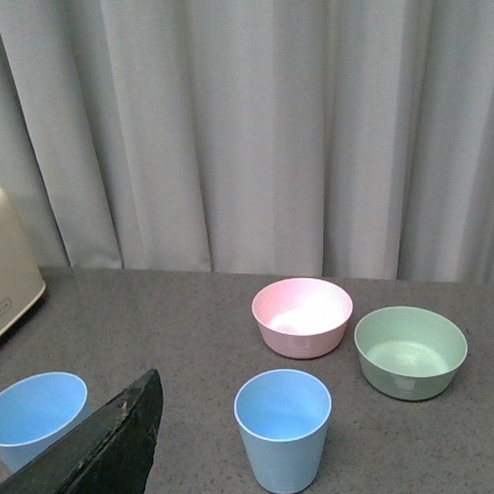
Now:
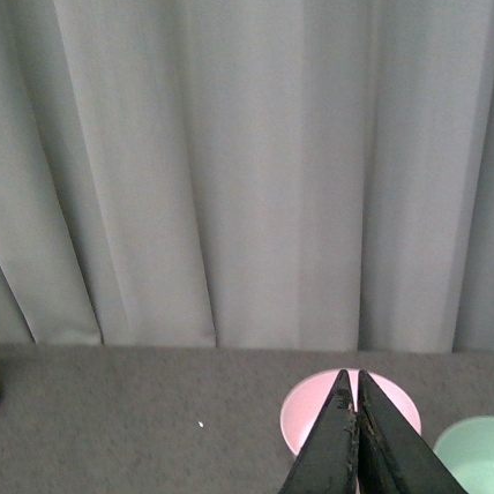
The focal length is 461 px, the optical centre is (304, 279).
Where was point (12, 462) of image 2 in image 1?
[59, 334]
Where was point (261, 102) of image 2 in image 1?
[245, 77]
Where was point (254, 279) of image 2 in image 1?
[241, 216]
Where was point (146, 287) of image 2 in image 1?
[158, 219]
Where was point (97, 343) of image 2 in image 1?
[119, 267]
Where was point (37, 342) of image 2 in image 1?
[72, 265]
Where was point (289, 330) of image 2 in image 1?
[267, 258]
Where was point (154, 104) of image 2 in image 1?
[168, 77]
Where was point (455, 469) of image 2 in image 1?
[376, 342]
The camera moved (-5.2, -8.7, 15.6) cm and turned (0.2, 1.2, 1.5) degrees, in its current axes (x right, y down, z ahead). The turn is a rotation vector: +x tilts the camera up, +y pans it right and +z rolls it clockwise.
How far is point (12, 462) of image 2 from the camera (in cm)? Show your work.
Match in image 1: (59, 334)
Lens distortion: small
Corrected for the turn = (59, 334) rotated by (-0.2, -1.2, -1.5) degrees = (48, 343)
Parallax in y = 343 - 462 = -119 px
Pixels from centre = 343 - 279 = 64 px
Depth = (focal length * move down - pixels from centre * move ahead) / parallax = (461 * (-8.7) - 64 * 15.6) / (-119) = (-4010.7 - 998.4) / (-119) = -5009.1 / (-119) = 42.1 cm
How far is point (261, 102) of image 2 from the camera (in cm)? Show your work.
Match in image 1: (245, 77)
Lens distortion: small
Corrected for the turn = (245, 77) rotated by (-0.2, -1.2, -1.5) degrees = (230, 80)
Parallax in x = 230 - 261 = -31 px
Pixels from centre = 230 - 304 = -74 px
Depth = (focal length * move right - pixels from centre * move ahead) / parallax = (461 * (-5.2) - (-74) * 15.6) / (-31) = (-2397.2 - (-1154.4)) / (-31) = -1242.8 / (-31) = 40.1 cm
